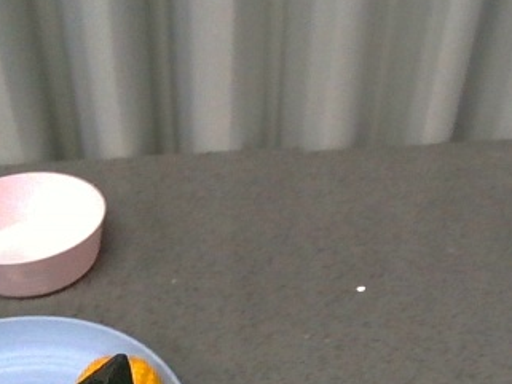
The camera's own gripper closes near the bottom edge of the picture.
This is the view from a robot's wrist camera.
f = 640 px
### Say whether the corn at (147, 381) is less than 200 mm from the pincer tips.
no

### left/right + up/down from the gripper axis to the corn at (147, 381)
left by 116 mm; down by 192 mm

